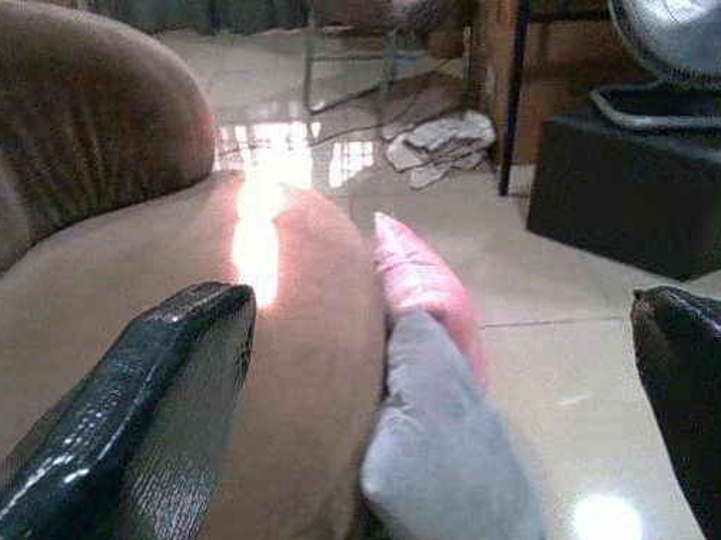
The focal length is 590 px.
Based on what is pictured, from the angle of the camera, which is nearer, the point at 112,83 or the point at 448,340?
the point at 448,340

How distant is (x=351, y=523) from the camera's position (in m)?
0.635

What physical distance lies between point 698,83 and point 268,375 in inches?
42.36

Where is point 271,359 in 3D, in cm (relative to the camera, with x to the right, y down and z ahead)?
(-9.1, 9.2, 61.7)

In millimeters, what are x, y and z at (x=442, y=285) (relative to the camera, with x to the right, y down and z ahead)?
(109, 21, 782)

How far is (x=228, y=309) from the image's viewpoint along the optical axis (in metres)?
0.095

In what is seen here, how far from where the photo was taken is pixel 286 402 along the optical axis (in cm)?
58.4

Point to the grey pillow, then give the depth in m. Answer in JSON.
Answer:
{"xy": [452, 480], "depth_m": 0.604}

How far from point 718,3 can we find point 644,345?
125.7cm

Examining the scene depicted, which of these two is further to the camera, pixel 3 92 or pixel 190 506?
pixel 3 92

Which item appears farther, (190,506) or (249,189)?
(249,189)

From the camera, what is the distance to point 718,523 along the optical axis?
7.9cm

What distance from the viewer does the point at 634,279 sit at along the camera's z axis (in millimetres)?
1282

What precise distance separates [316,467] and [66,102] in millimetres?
626

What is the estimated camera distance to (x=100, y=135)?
0.875 meters

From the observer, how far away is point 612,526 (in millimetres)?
851

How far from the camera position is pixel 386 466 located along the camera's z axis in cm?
56.8

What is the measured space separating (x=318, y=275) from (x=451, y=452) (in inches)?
10.45
